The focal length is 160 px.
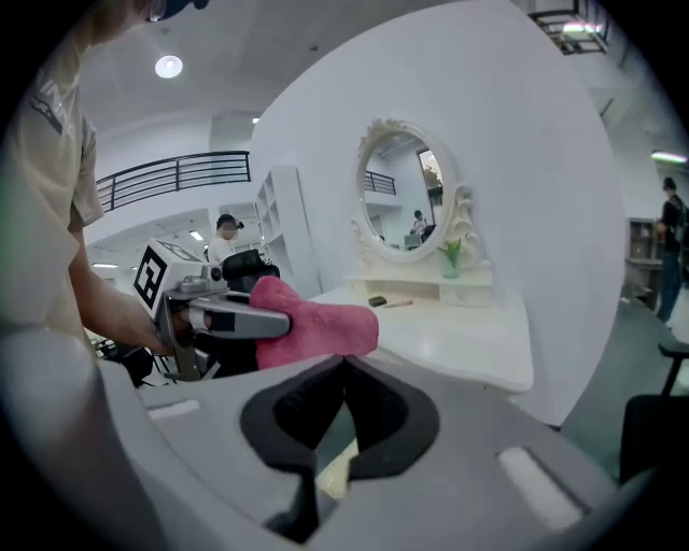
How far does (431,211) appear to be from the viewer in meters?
0.651

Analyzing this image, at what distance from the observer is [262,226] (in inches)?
74.60

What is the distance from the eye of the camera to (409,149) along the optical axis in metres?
0.622

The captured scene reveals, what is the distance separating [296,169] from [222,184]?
2404 mm

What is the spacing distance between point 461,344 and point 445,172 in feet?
2.016

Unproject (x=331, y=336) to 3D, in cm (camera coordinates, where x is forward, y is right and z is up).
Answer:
(15.8, -1.6, -6.3)

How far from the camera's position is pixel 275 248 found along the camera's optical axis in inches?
69.77

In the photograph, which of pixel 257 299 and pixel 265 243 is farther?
pixel 265 243

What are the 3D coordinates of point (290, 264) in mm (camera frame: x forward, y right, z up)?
(1449, -525, 92)

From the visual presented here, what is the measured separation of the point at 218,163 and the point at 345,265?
3.781 metres

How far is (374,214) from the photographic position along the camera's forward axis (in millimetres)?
896

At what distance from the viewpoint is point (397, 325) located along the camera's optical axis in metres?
0.502

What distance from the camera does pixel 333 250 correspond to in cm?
130.0

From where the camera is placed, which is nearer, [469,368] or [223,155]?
[469,368]

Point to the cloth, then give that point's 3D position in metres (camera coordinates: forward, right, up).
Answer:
(320, 329), at (0.160, -0.027, -0.057)

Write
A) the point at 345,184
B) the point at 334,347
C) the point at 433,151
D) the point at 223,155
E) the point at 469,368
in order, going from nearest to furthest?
1. the point at 334,347
2. the point at 469,368
3. the point at 433,151
4. the point at 345,184
5. the point at 223,155

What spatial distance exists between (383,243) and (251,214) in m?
4.056

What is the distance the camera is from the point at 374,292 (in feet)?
2.791
